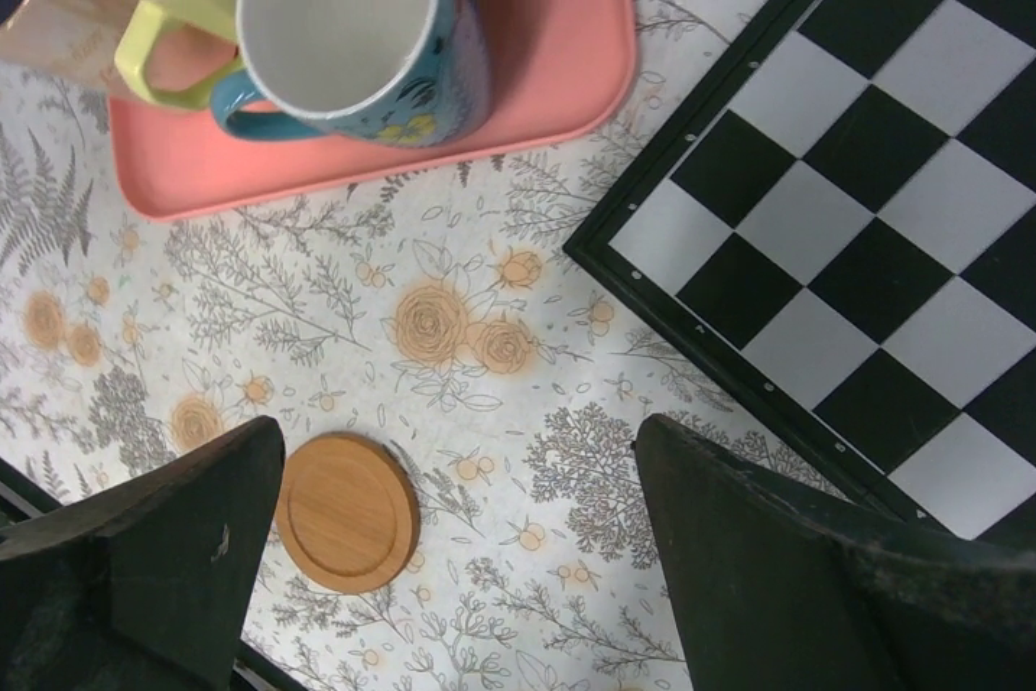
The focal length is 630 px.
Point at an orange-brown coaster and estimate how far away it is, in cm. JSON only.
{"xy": [347, 502], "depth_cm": 34.6}
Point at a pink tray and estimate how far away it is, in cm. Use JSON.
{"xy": [561, 39], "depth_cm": 29.1}
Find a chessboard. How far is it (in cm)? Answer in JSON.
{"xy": [824, 234], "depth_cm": 24.3}
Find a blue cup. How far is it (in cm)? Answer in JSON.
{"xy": [369, 65], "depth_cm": 24.4}
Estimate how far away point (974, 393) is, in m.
0.230
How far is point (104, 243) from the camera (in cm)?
40.3
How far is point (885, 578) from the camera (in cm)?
6.2
